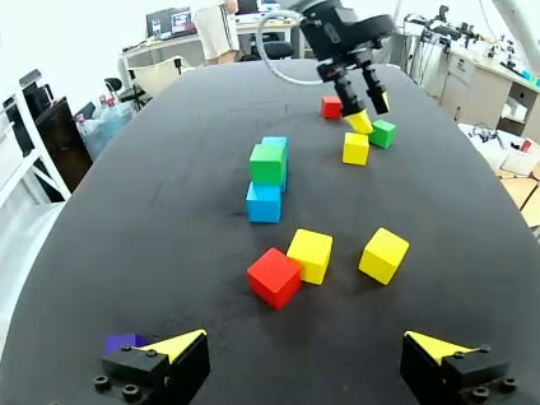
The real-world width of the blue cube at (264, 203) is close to 0.032 m.
